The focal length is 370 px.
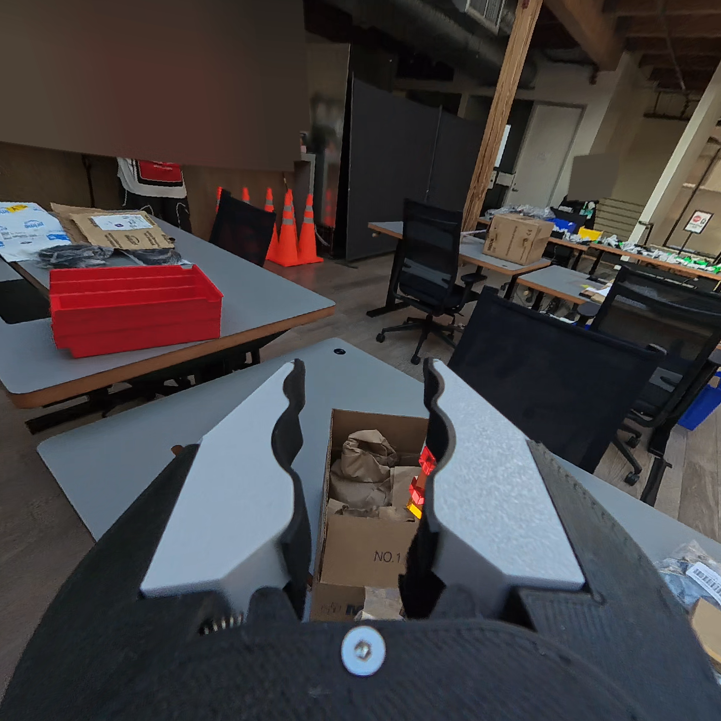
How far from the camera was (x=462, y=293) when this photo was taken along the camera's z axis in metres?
2.551

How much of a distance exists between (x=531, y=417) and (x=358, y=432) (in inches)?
23.22

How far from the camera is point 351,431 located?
1.892ft

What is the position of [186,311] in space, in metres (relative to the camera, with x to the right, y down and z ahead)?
(-0.350, -0.094, 0.769)

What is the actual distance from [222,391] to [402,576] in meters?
0.600

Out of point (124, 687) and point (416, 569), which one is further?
point (416, 569)

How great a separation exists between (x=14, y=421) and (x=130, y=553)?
2234 mm

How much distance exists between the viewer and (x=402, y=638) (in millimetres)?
48

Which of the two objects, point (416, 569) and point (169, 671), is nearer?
point (169, 671)

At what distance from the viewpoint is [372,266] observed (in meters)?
4.783

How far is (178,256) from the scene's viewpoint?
123.7 centimetres

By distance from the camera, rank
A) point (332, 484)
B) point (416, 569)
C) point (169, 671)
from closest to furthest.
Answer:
1. point (169, 671)
2. point (416, 569)
3. point (332, 484)

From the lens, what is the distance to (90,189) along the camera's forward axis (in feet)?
9.992

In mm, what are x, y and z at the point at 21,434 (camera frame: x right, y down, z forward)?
(-1473, 334, 1632)

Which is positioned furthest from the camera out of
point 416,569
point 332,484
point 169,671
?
point 332,484

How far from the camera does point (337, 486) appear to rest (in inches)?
21.56

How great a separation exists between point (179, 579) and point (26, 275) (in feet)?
4.295

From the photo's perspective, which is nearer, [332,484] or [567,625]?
[567,625]

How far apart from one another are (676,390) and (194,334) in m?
1.964

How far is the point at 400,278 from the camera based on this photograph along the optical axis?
2.740 m

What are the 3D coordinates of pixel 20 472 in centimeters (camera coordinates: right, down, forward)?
(-133.8, 44.8, 146.2)

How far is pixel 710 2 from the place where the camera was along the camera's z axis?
4432 mm

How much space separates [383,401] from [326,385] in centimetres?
14.8
